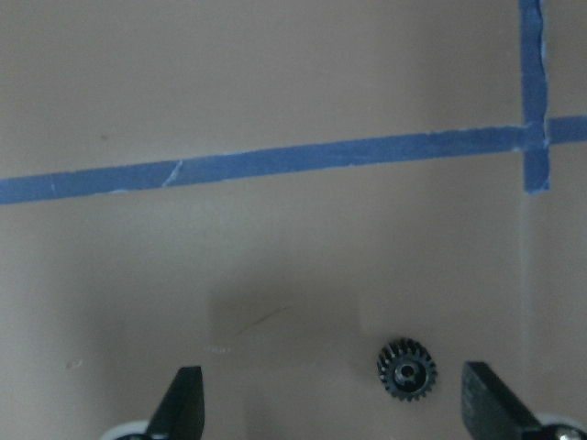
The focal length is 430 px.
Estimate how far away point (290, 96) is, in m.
0.160
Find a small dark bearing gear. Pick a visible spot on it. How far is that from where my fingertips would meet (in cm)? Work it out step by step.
Where the fingertips would meet: at (328, 374), depth ≈ 16.0 cm
Small dark bearing gear: at (406, 367), depth ≈ 16.9 cm
Ahead = object depth − fingertip depth = 16.9 − 16.0 = 0.9 cm
Right of the fingertips ≈ 3.2 cm
Down from the fingertips ≈ 0.0 cm
Distance = √(ahead² + right² + down²) = √(0.9² + 3.2² + 0.0²) = 3.3 cm
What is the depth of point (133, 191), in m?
0.166
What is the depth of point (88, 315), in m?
0.172
